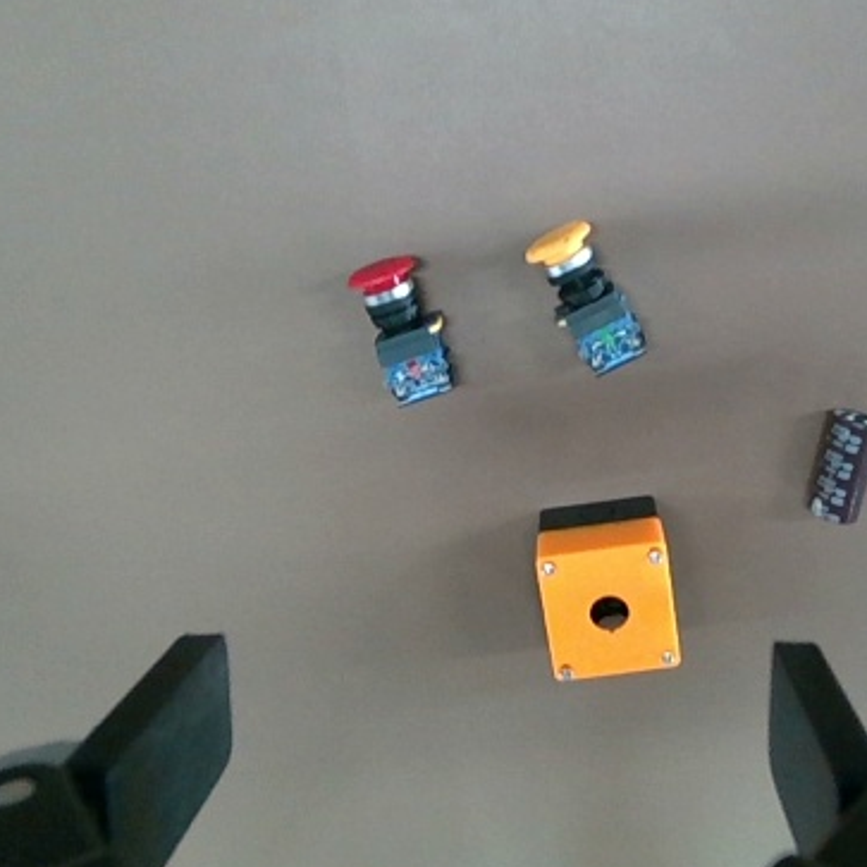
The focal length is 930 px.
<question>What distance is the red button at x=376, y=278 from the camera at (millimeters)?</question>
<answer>Somewhere near 502 mm.</answer>
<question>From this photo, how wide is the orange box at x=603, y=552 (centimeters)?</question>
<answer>I'd put it at 7.3 cm.</answer>
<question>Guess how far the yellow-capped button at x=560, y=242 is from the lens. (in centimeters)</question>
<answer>About 49.6 cm from the camera.</answer>
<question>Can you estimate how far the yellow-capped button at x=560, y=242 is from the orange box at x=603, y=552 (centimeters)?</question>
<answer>Straight line: 17.1 cm.</answer>
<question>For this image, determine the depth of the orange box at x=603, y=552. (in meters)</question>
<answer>It's 0.505 m away.</answer>
